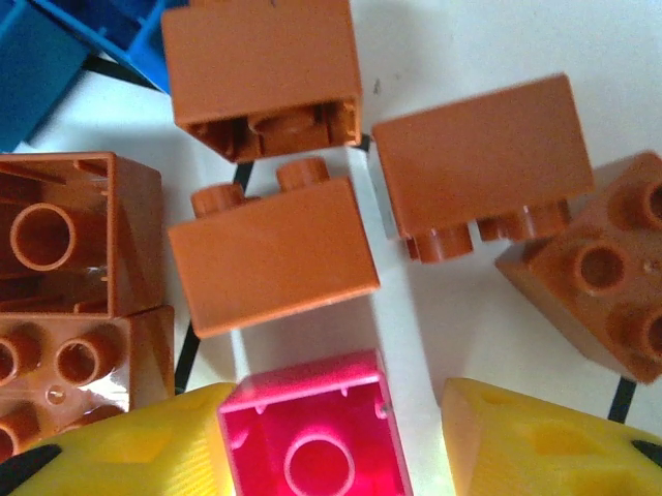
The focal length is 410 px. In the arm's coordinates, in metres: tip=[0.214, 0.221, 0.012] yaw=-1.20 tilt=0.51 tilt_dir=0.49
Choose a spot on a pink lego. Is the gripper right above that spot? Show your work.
Pink lego: pixel (310, 439)
Where the gripper would land: (339, 403)
Gap right in the image ~ -0.004 m
Gap up in the image ~ -0.002 m
Image right, in the arm's axes = (cos(yaw), sin(yaw)) = (cos(-1.20), sin(-1.20)) = (0.362, -0.932)
Image up, in the arm's axes = (-sin(yaw), cos(yaw)) = (0.932, 0.362)
Move = gap right * image right + gap up * image up = -0.004 * (0.362, -0.932) + (-0.002) * (0.932, 0.362) = (-0.003, 0.003) m
Target = tip + move = (0.214, 0.221) + (-0.003, 0.003) = (0.211, 0.224) m
Distance to move = sqrt((-0.003)**2 + 0.003**2) = 0.004 m
Lined up (within 0.02 m)? 0.004 < 0.02, so yes
